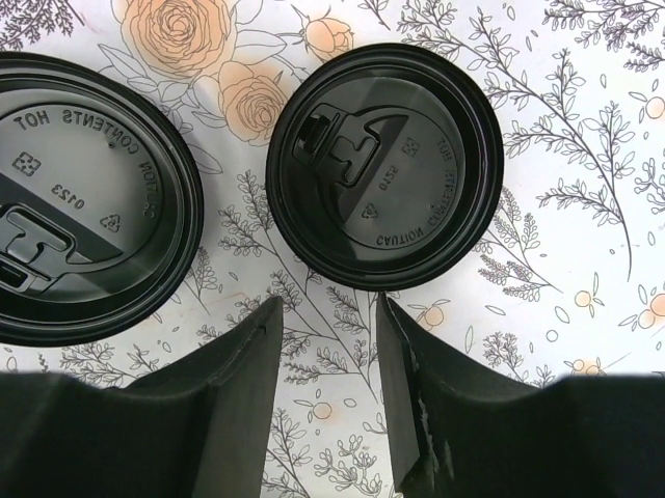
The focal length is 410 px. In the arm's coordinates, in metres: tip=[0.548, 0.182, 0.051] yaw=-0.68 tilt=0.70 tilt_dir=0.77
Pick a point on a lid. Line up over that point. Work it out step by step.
Lid: pixel (384, 178)
Spot straight below the gripper: (322, 283)
Gap right in the picture ≈ 0.026 m
Gap up in the picture ≈ 0.046 m
Picture right, in the arm's axes = (cos(yaw), sin(yaw)) = (cos(-0.68), sin(-0.68)) = (0.778, -0.629)
Picture up, in the arm's axes = (-sin(yaw), cos(yaw)) = (0.629, 0.778)
Move = gap right × picture right + gap up × picture up = 0.026 × (0.778, -0.629) + 0.046 × (0.629, 0.778) = (0.049, 0.019) m
Target = tip + move = (0.548, 0.182) + (0.049, 0.019) = (0.597, 0.201) m
Length of the move = √(0.049² + 0.019²) = 0.053 m
Lined up already (within 0.02 m)? 0.053 ≥ 0.02, so no
